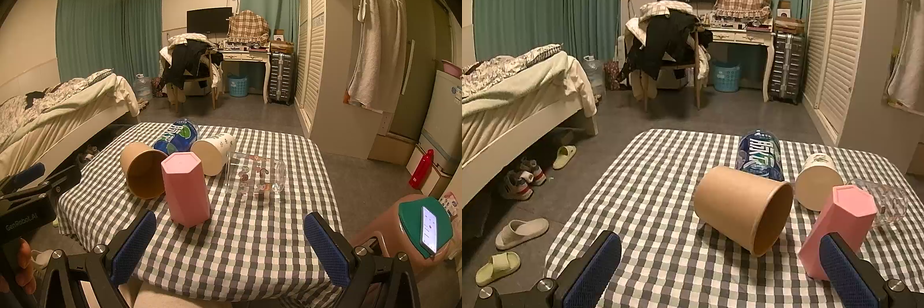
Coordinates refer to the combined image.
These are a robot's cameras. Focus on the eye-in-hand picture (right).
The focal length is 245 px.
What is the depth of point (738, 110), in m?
2.132
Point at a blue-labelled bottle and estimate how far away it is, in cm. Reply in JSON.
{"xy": [761, 154], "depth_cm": 33.1}
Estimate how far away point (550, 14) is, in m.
2.210
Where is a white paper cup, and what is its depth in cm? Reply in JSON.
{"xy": [817, 180], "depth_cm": 31.4}
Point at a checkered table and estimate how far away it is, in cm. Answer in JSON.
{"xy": [688, 289], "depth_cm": 22.0}
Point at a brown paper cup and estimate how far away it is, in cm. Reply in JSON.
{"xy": [745, 207], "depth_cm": 22.9}
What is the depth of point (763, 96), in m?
2.364
